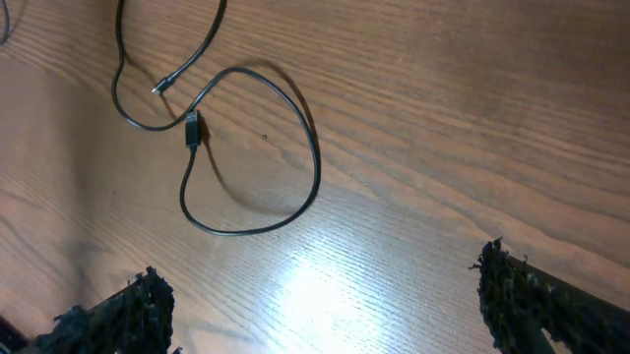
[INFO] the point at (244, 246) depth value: 32.8 cm
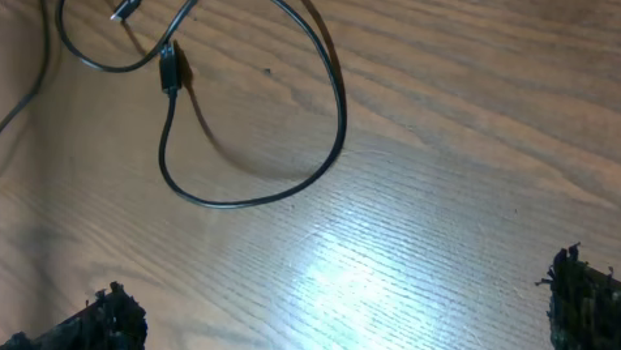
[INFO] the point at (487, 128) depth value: 24.7 cm
